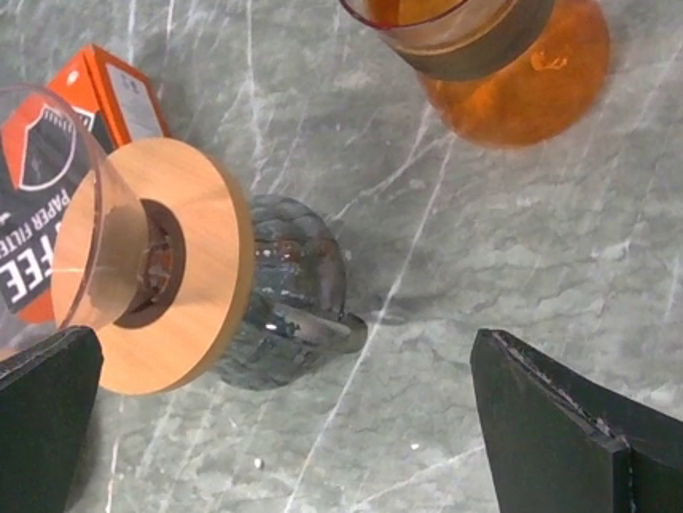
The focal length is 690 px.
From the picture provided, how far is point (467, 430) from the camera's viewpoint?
1.122ft

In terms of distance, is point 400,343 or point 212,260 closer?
point 212,260

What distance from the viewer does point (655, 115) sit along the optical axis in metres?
0.320

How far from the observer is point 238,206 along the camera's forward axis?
298 mm

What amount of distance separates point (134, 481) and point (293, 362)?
164 mm

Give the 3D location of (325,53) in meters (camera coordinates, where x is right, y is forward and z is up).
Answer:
(-0.010, 0.414, 0.121)

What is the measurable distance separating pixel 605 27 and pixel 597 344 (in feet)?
0.477

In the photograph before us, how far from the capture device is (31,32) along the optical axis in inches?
22.12

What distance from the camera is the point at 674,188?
31.2 cm

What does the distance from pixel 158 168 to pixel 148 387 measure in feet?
0.331

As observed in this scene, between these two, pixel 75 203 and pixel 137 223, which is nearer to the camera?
pixel 75 203

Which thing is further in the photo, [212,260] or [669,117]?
[669,117]

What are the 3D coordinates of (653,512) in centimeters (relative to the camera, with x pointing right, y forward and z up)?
(3.3, 7.4, -2.7)

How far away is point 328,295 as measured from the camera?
1.173 ft

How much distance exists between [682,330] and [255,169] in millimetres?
251

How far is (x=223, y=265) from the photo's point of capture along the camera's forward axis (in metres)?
0.293

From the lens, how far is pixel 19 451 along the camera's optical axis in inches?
4.26

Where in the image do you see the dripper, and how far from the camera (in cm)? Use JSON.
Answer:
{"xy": [126, 252], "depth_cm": 26.2}
